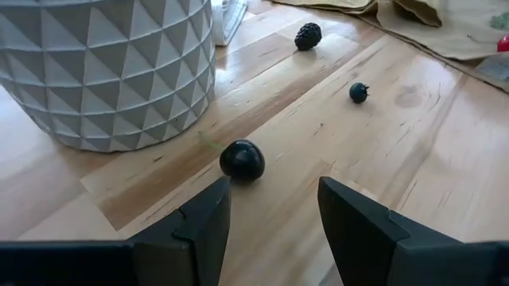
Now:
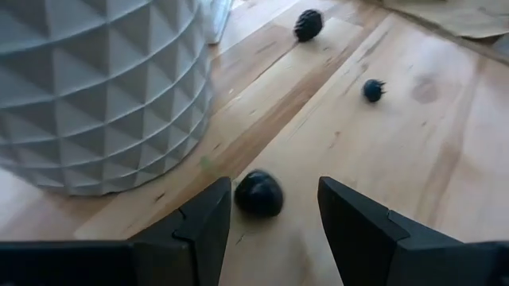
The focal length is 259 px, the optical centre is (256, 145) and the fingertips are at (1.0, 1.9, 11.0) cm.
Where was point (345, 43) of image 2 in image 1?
[340, 54]
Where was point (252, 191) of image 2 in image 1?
[237, 155]
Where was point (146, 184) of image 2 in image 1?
[147, 148]
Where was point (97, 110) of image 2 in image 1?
[116, 65]
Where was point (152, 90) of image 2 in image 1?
[162, 57]
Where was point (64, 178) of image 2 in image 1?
[80, 128]
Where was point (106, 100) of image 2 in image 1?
[125, 57]
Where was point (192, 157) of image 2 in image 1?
[191, 131]
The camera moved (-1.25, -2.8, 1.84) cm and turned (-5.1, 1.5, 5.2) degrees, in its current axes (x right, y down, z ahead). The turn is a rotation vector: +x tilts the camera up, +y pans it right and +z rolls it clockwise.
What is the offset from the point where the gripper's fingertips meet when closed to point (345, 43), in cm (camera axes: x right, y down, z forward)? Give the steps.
Match in image 1: (340, 54)
Lens distortion: small
Corrected for the turn = (340, 54) rotated by (5.1, -1.5, -5.2) degrees = (326, 21)
Disparity in y = 21 − 43 = -22 px
Pixels from centre = 21 − 145 = -124 px
Depth = (focal length × move down − pixels from centre × move ahead) / disparity = (259 × (-2.8) − (-124) × 1.84) / (-22) = (-725.2 − (-228.16)) / (-22) = -497.04 / (-22) = 22.6 cm
Right of the camera ≈ 7.9 cm
Down from the camera ≈ -9.0 cm
From the fingertips = (right, down, depth) − fingertips = (7.9, -9.0, 22.6) − (1.0, 1.9, 11.0) = (6.9, -10.9, 11.6) cm
Between the fingers? no
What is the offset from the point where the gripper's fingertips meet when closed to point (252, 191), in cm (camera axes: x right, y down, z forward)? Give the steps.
Match in image 1: (237, 155)
Lens distortion: small
Corrected for the turn = (237, 155) rotated by (5.1, -1.5, -5.2) degrees = (230, 134)
Disparity in y = 134 − 191 = -57 px
Pixels from centre = 134 − 145 = -11 px
Depth = (focal length × move down − pixels from centre × move ahead) / disparity = (259 × (-2.8) − (-11) × 1.84) / (-57) = (-725.2 − (-20.24)) / (-57) = -704.96 / (-57) = 12.4 cm
Right of the camera = (x − centre x) × depth / focal length = (252 − 256) × 12.4 / 259 = -0.2 cm
Down from the camera = (y − centre y) × depth / focal length = (191 − 145) × 12.4 / 259 = 2.2 cm
From the fingertips = (right, down, depth) − fingertips = (-0.2, 2.2, 12.4) − (1.0, 1.9, 11.0) = (-1.2, 0.3, 1.4) cm
Between the fingers? maybe
